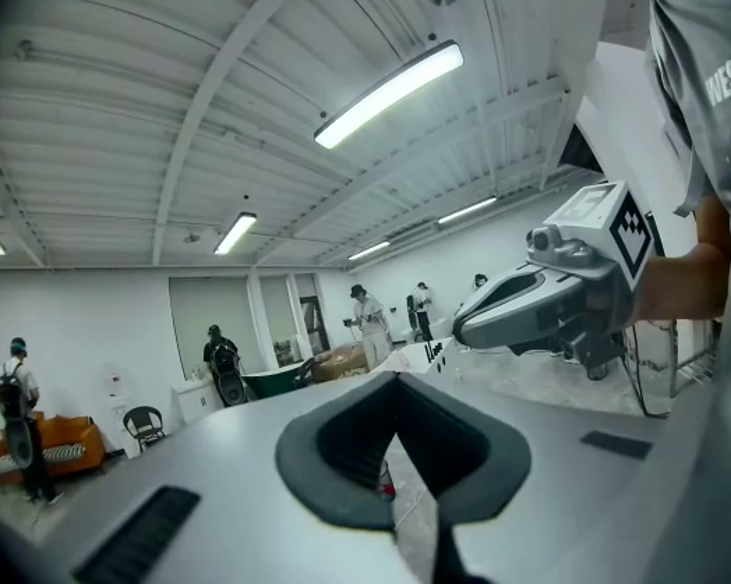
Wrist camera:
In camera coordinates, the point at <463, 225> has a depth of 4.10 m.
distance from the point at <331, 246> to the point at <463, 225> is roughly 2.98 m
From where the picture was taken, the point at <331, 246> is about 4.64 m away.
The distance between the camera and the point at <452, 110> comes out to 1.45 m.
Between the point at <465, 257> and the point at <491, 174>, the one closer to the camera is the point at <491, 174>.
From the lens, the point at <534, 137> is about 1.82 m away.
The distance between the camera and the point at <387, 89> comes out to 0.95 m.
From the point at <387, 89> to the point at <465, 257> it is 3.97 m.
